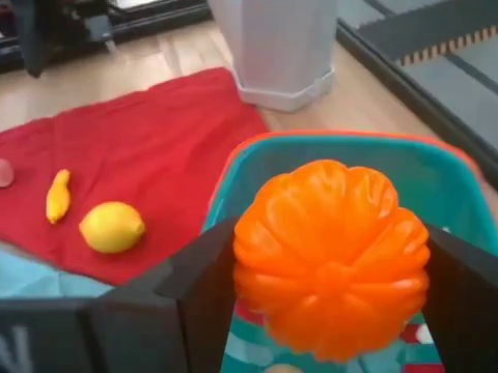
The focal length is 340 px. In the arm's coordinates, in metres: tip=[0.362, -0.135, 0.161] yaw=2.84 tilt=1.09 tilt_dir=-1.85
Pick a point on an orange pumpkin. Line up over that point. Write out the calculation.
Orange pumpkin: pixel (328, 258)
Where the gripper would land: (322, 243)
Offset right in the image ~ 0.001 m
Offset up in the image ~ -0.016 m
Image right, in the arm's axes = (cos(yaw), sin(yaw)) = (cos(2.84), sin(2.84)) = (-0.955, 0.297)
Image up, in the arm's axes = (-sin(yaw), cos(yaw)) = (-0.297, -0.955)
Move = offset right * image right + offset up * image up = 0.001 * (-0.955, 0.297) + (-0.016) * (-0.297, -0.955) = (0.004, 0.016) m
Target = tip + move = (0.362, -0.135) + (0.004, 0.016) = (0.366, -0.119) m
Distance to move = sqrt(0.004**2 + 0.016**2) = 0.016 m
Lined up already (within 0.02 m)? 0.016 < 0.02, so yes
